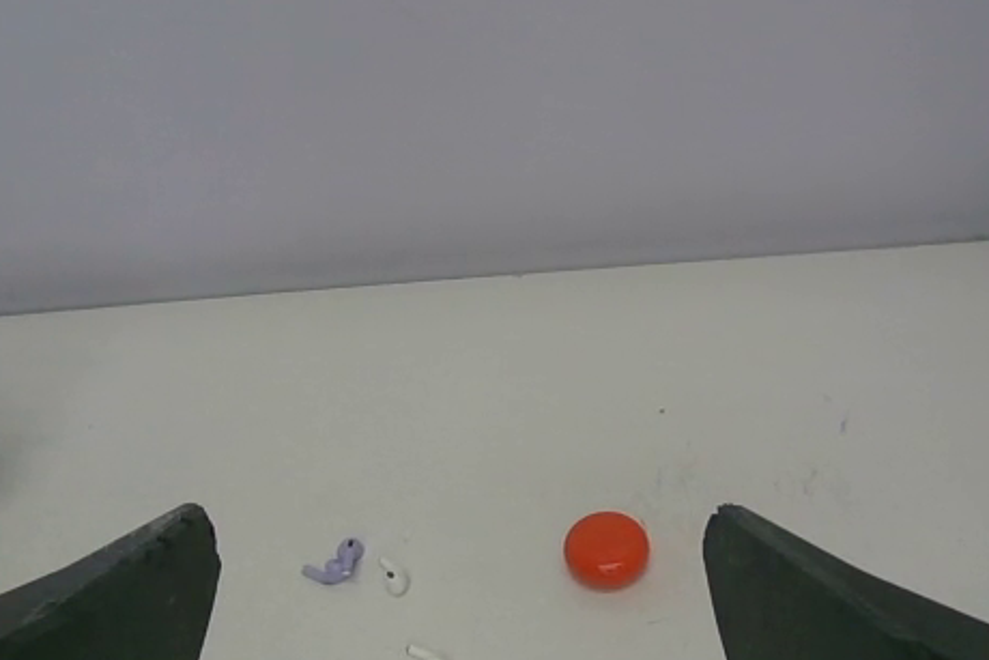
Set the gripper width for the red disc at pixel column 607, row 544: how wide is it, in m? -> 0.048 m
